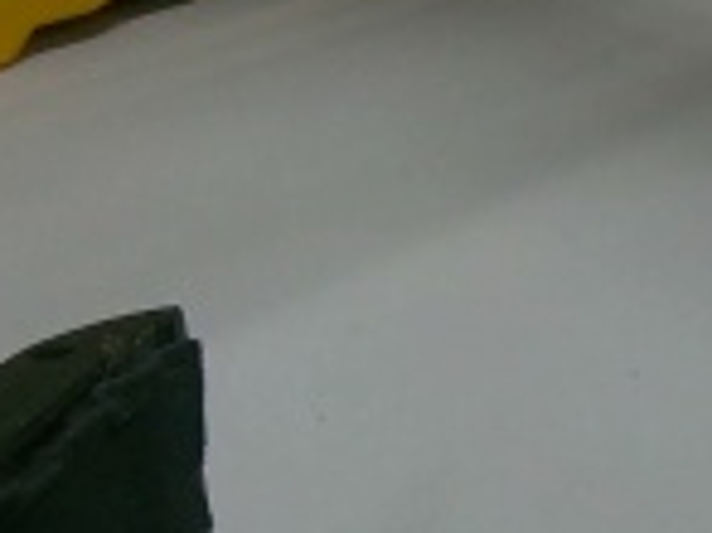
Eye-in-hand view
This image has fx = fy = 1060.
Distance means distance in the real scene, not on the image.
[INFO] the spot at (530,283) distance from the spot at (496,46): 10.5 centimetres
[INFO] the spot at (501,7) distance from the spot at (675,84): 6.4 centimetres
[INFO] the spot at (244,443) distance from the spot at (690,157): 13.1 centimetres
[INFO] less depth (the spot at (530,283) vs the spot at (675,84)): the spot at (530,283)
